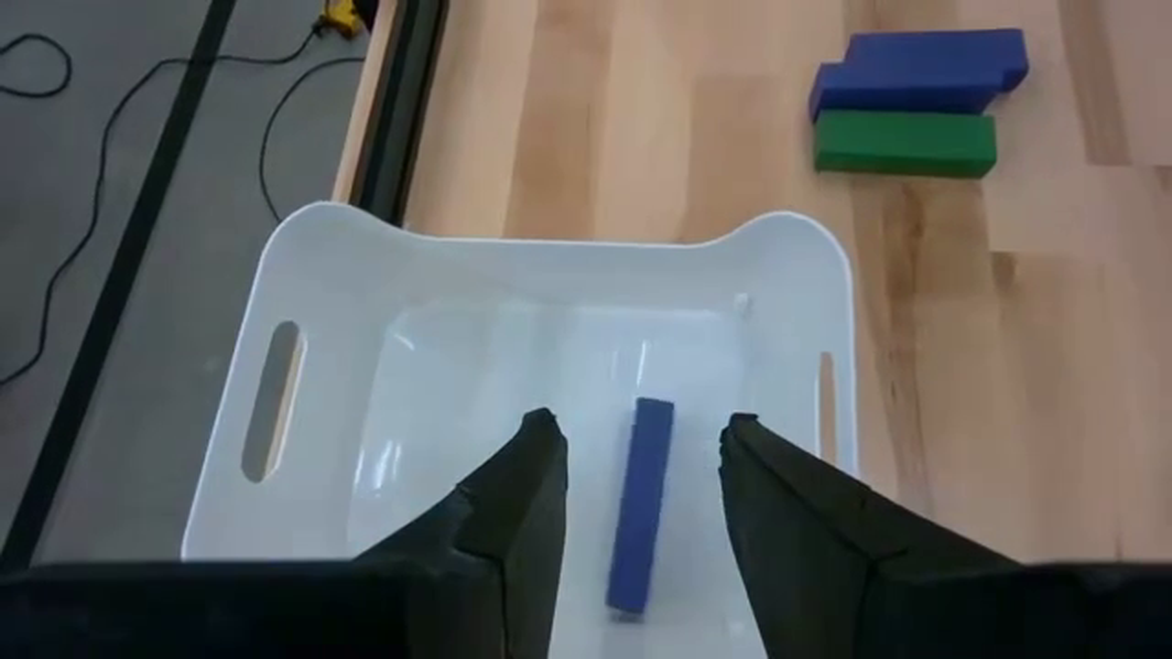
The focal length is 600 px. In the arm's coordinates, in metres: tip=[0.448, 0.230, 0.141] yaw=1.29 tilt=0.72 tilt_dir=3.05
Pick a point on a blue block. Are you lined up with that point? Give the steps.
Blue block: pixel (632, 557)
Going straight down, the gripper lands at: (673, 502)
Error right in the image ≈ -0.015 m
Error up in the image ≈ -0.020 m
Image right, in the arm's axes = (cos(yaw), sin(yaw)) = (cos(1.29), sin(1.29)) = (0.277, 0.961)
Image up, in the arm's axes = (-sin(yaw), cos(yaw)) = (-0.961, 0.277)
Move = error right × image right + error up × image up = -0.015 × (0.277, 0.961) + (-0.020) × (-0.961, 0.277) = (0.015, -0.020) m
New position = tip + move = (0.448, 0.230) + (0.015, -0.020) = (0.463, 0.210) m
Distance to move = √(0.015² + (-0.020)²) = 0.025 m
Lined up (within 0.02 m)? 0.025 ≥ 0.02, so no
